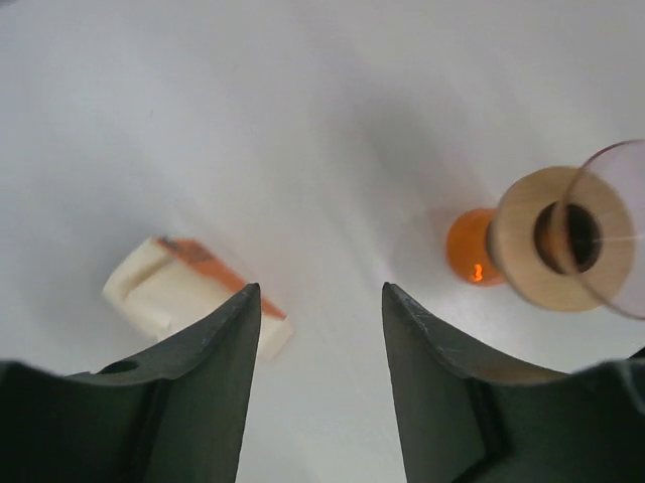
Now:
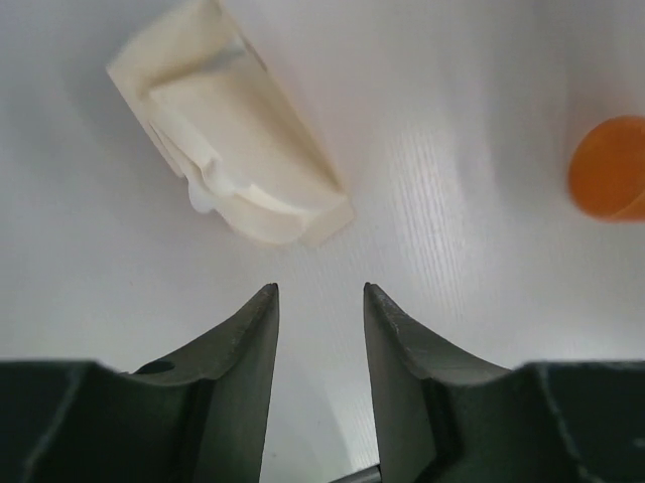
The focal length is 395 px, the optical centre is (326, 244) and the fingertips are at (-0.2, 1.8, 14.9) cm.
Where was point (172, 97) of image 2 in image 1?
[144, 289]
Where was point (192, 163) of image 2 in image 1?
[158, 326]
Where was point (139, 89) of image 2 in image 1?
[123, 294]
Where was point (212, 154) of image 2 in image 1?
[169, 317]
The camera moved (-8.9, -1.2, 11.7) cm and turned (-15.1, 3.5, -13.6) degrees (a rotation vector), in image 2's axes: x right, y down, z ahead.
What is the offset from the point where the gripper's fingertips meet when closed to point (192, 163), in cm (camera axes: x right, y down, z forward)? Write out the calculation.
Same point in image 1: (158, 326)
Lens distortion: small
With the camera's turn undone = (158, 326) rotated by (15.1, -3.5, 13.6) degrees = (127, 177)
Parallax in x = 127 - 192 = -65 px
Pixels from centre = 127 - 326 = -199 px
Depth = (focal length * move right - pixels from centre * move ahead) / parallax = (395 * (-8.9) - (-199) * 11.7) / (-65) = (-3515.5 - (-2328.3)) / (-65) = -1187.2 / (-65) = 18.3 cm
Right of the camera = (x - centre x) * depth / focal length = (192 - 326) * 18.3 / 395 = -6.2 cm
Down from the camera = (y - centre y) * depth / focal length = (163 - 244) * 18.3 / 395 = -3.8 cm
From the fingertips = (right, down, depth) - fingertips = (-6.2, -3.8, 18.3) - (-0.2, 1.8, 14.9) = (-6.0, -5.6, 3.4) cm
Between the fingers? no
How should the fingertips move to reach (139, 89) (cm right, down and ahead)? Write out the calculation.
Same point in image 1: (123, 294)
Lens distortion: small
With the camera's turn undone = (123, 294) rotated by (15.1, -3.5, 13.6) degrees = (94, 135)
Parallax in y = 135 - 89 = 46 px
Pixels from centre = 135 - 244 = -109 px
Depth = (focal length * move down - pixels from centre * move ahead) / parallax = (395 * (-1.2) - (-109) * 11.7) / 46 = (-474 - (-1275.3)) / 46 = 801.3 / 46 = 17.4 cm
Right of the camera ~ -8.4 cm
Down from the camera ~ -7.0 cm
From the fingertips = (right, down, depth) - fingertips = (-8.4, -7.0, 17.4) - (-0.2, 1.8, 14.9) = (-8.2, -8.8, 2.5) cm
Between the fingers? no
